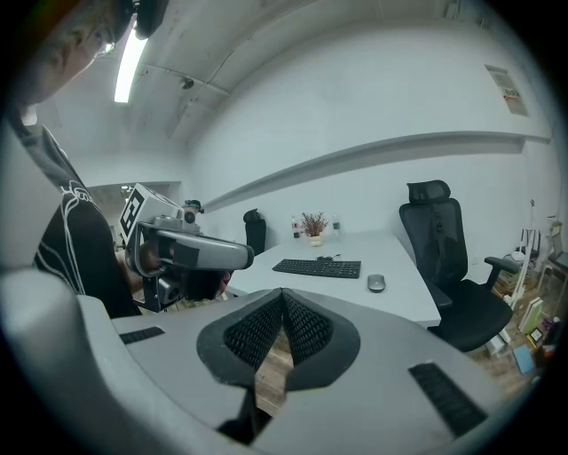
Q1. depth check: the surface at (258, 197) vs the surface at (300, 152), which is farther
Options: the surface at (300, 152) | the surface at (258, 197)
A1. the surface at (258, 197)

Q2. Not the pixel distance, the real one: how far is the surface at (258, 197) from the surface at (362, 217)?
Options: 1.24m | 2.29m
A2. 1.24m

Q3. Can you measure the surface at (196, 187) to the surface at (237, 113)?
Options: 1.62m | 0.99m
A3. 1.62m

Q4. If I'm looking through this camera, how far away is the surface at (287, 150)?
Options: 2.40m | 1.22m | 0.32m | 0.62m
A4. 1.22m

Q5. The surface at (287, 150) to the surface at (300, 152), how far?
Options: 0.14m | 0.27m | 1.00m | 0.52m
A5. 0.14m

